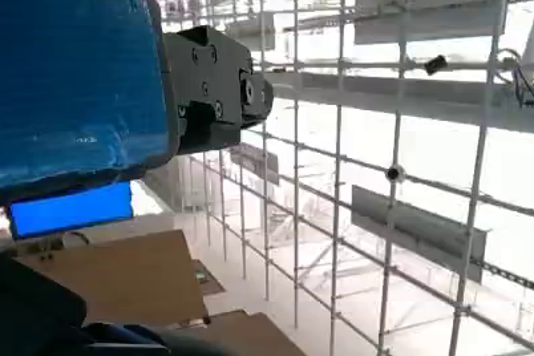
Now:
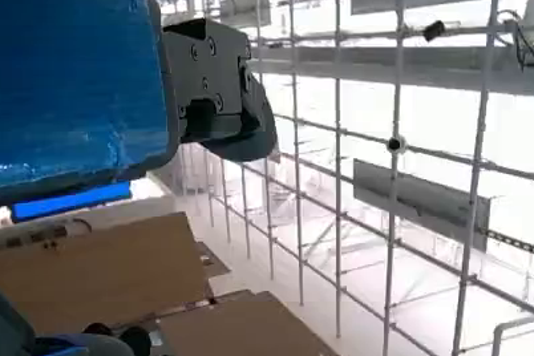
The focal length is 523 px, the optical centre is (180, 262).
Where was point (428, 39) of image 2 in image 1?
[429, 72]
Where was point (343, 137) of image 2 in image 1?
[342, 163]
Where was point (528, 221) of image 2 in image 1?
[522, 254]
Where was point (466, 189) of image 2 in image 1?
[463, 220]
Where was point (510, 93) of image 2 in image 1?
[509, 129]
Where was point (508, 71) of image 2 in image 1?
[507, 107]
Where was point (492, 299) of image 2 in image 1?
[485, 330]
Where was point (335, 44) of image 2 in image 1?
[337, 72]
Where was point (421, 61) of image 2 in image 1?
[422, 93]
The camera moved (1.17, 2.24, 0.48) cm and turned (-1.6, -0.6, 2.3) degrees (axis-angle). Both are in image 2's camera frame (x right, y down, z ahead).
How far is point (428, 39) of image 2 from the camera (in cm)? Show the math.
In image 1: (429, 72)
Lens distortion: small
Without the rotation = (429, 72) rotated by (1.6, 0.6, -2.3) degrees = (430, 44)
Parallax in y = 44 - 39 = 5 px, too small to triangulate
Depth: about 237.2 cm
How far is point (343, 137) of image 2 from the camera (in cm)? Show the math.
In image 1: (342, 163)
Lens distortion: small
Without the rotation = (342, 163) rotated by (1.6, 0.6, -2.3) degrees = (345, 141)
Parallax in y = 141 - 137 = 4 px, too small to triangulate
Depth: about 333.3 cm
